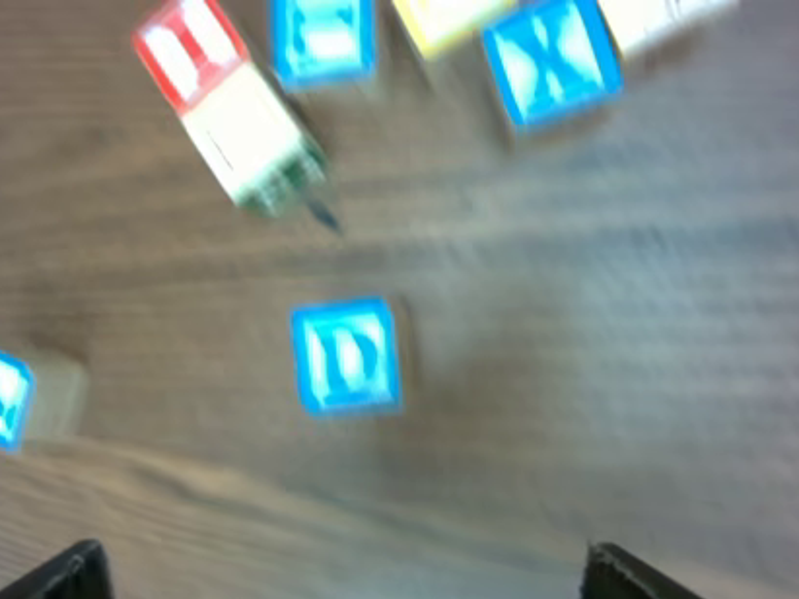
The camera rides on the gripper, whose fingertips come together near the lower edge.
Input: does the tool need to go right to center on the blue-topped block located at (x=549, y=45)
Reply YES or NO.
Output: YES
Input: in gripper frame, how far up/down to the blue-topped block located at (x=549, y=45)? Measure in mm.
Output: Shift 75 millimetres up.
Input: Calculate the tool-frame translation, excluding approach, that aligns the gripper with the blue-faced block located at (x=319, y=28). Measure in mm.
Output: It's 7 millimetres left and 80 millimetres up in the gripper's frame.
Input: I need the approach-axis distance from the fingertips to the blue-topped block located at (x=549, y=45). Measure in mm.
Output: Around 111 millimetres to go.
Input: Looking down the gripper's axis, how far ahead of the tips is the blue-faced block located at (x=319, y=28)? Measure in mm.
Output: I'd say 131 millimetres.
